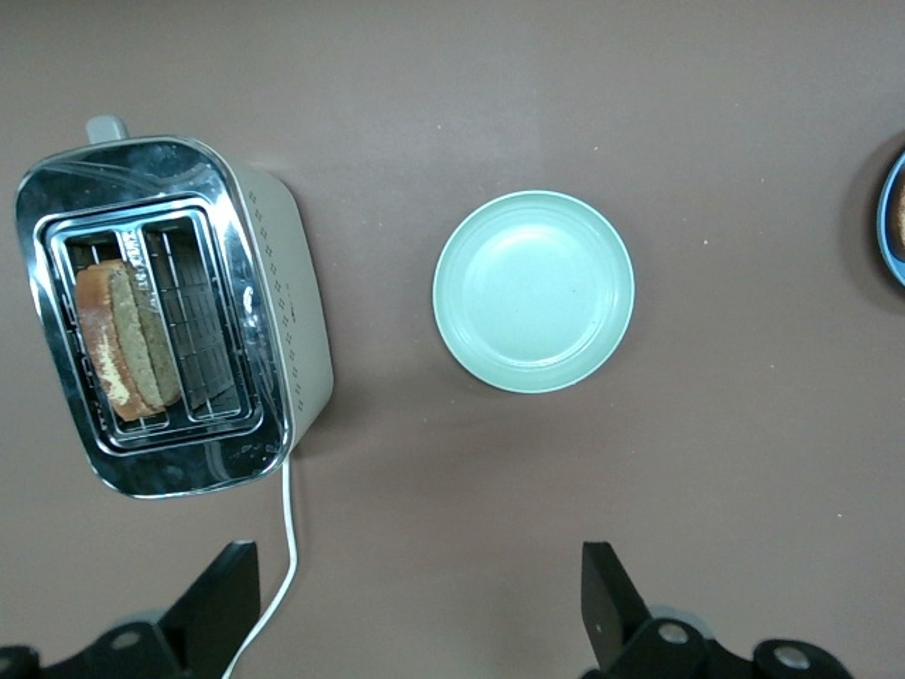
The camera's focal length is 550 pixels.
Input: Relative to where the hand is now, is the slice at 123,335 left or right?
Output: left
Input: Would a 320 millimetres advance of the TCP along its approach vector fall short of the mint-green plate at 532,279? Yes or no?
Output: yes
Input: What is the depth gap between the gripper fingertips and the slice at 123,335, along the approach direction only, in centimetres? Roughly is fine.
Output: 18
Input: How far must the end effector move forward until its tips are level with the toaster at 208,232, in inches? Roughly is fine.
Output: 8
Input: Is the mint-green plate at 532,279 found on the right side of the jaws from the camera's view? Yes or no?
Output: yes
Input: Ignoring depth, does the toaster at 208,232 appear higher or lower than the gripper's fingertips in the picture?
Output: higher
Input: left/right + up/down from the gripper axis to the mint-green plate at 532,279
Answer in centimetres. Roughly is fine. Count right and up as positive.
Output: (9, 9)
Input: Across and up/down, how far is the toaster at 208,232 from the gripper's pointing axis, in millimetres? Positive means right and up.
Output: (-156, 120)
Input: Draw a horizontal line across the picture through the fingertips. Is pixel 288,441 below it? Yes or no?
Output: no
